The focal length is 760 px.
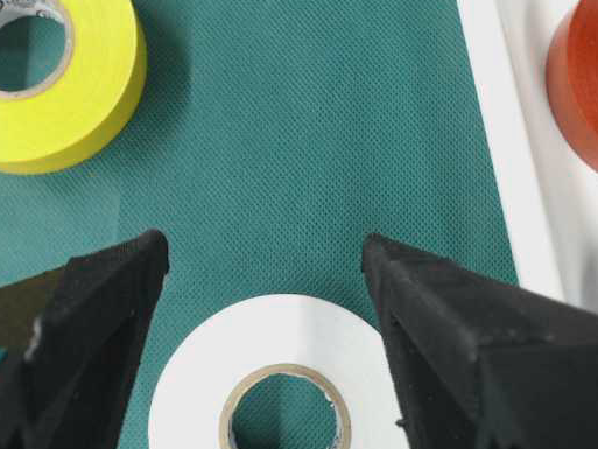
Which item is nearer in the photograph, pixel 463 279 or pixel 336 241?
pixel 463 279

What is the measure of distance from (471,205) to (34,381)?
0.176 m

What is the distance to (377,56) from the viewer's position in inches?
9.77

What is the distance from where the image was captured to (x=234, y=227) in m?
0.238

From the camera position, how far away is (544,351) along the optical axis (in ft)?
0.291

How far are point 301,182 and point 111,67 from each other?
0.223 ft

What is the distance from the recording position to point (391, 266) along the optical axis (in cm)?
13.6

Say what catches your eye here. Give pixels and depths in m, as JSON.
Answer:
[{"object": "white tape roll", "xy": [278, 360], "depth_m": 0.215}]

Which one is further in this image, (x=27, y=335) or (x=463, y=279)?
(x=463, y=279)

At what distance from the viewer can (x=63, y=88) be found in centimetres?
22.5

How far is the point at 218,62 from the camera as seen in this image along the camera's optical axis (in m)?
0.247

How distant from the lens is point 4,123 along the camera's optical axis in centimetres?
22.3

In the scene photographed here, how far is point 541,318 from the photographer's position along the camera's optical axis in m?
0.100

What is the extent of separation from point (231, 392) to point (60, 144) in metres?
0.088

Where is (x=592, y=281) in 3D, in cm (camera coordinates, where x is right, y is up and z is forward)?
(9.1, -1.8, 23.6)

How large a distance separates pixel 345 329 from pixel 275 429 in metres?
0.040

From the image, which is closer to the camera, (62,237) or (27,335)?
(27,335)

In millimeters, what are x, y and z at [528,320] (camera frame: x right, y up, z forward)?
(30, -12, 99)
